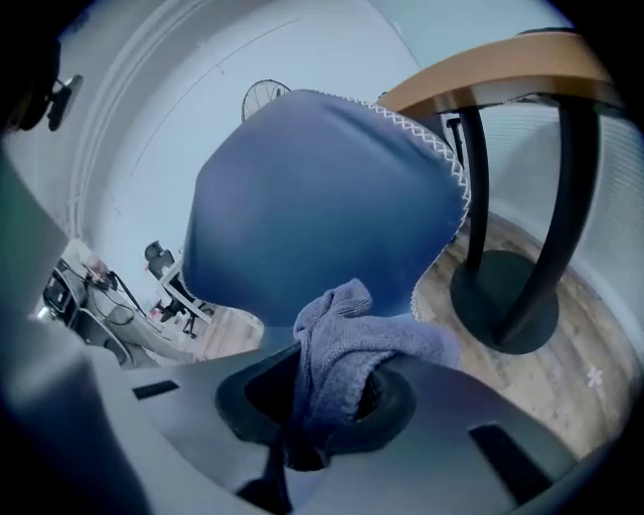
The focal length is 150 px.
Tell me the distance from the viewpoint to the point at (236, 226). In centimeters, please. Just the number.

20.8

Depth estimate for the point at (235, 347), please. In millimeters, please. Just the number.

996

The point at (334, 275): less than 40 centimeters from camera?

Yep

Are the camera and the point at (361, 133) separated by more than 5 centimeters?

Yep

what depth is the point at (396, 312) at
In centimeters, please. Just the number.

23.8

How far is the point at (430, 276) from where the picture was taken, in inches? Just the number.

28.1

